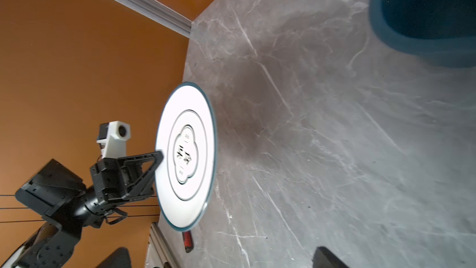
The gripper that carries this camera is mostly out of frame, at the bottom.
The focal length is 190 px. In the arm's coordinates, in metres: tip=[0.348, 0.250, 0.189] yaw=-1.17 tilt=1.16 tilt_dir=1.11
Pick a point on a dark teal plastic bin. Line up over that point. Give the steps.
Dark teal plastic bin: pixel (436, 22)
Going straight down, the gripper lands at: (363, 232)
Error right in the picture ≈ 0.090 m
Error up in the picture ≈ 0.161 m
Picture right, in the arm's axes = (cos(yaw), sin(yaw)) = (cos(-1.17), sin(-1.17)) = (0.390, -0.921)
Picture up, in the arm's axes = (-sin(yaw), cos(yaw)) = (0.921, 0.390)
Move = error right × picture right + error up × picture up = 0.090 × (0.390, -0.921) + 0.161 × (0.921, 0.390) = (0.183, -0.020) m
New position = tip + move = (0.348, 0.250) + (0.183, -0.020) = (0.531, 0.230) m
Distance to move = √(0.183² + (-0.020)²) = 0.184 m
Lined up before moving (within 0.02 m)? 0.184 ≥ 0.02, so no
